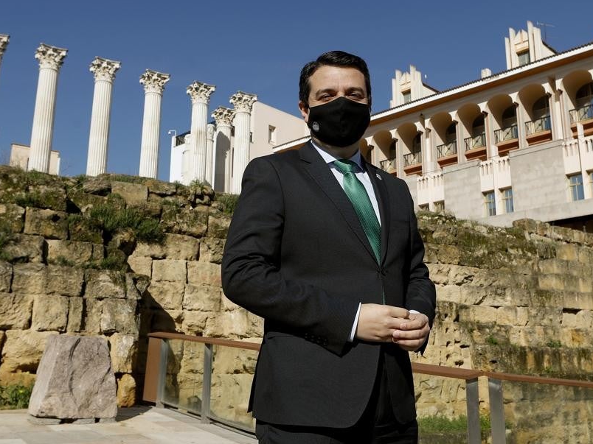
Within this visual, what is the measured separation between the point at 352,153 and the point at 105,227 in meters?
7.92

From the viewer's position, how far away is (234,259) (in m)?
1.92

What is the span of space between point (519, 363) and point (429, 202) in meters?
23.4

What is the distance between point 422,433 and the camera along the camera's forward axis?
445 cm

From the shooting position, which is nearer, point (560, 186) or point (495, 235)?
point (495, 235)

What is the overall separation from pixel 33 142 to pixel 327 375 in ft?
95.6

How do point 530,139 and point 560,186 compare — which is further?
point 530,139

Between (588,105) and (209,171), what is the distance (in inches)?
1015

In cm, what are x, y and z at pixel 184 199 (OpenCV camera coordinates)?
(-216, -44, 1093)

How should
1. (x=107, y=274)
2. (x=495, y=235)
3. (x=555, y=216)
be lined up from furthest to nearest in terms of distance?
(x=555, y=216) → (x=495, y=235) → (x=107, y=274)

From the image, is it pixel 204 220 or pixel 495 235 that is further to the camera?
pixel 495 235

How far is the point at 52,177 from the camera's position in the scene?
9.76 meters

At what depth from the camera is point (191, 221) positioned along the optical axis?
34.6 ft

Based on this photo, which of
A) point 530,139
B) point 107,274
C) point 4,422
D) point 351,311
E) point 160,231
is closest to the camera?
point 351,311

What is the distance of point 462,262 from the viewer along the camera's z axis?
43.6 feet

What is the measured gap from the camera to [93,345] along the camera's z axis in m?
6.92

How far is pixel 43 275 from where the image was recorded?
315 inches

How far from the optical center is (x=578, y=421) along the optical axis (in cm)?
498

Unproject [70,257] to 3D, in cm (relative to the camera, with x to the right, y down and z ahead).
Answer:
(-343, 54, 857)

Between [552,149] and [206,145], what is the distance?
2245cm

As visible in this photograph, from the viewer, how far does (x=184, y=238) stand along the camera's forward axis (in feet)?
34.1

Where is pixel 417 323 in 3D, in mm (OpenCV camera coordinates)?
(395, 333, 1863)

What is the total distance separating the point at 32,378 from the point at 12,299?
44.0 inches
